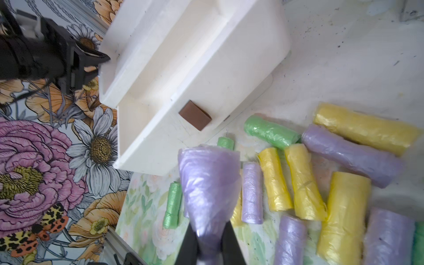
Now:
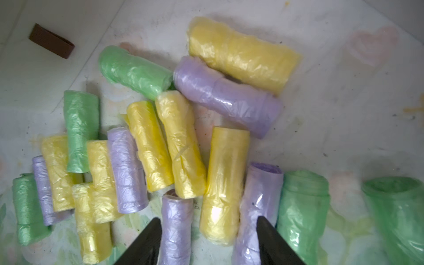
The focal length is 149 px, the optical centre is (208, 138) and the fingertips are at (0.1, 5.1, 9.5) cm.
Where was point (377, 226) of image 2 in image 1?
out of view
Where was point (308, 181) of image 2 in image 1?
out of view
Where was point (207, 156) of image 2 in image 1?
[325, 194]
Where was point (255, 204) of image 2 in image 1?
[383, 239]
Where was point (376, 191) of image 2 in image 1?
out of view
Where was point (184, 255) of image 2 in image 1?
out of view
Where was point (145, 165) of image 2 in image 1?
[270, 190]
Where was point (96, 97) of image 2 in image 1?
[233, 142]
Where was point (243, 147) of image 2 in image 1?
[365, 191]
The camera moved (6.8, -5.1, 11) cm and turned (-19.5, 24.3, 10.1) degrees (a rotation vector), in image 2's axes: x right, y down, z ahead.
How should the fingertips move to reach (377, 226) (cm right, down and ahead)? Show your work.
Same point in image 1: out of view, so can't triangulate
Estimated depth ~ 12.6 cm
Right of the camera ~ 14.5 cm
Down from the camera ~ 6.9 cm
From the fingertips = (right, down, depth) - fingertips = (14.5, 6.9, 12.6) - (0.1, 5.1, 9.5) = (14.4, 1.8, 3.1) cm
Is that point where the fingertips would close? no
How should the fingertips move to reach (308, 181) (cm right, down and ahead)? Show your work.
Same point in image 1: out of view, so can't triangulate
Estimated depth ~ 12.6 cm
Right of the camera ~ 8.5 cm
Down from the camera ~ 3.4 cm
From the fingertips = (right, down, depth) - fingertips = (8.5, 3.4, 12.6) - (0.1, 5.1, 9.5) = (8.4, -1.7, 3.1) cm
Is that point where the fingertips would close? no
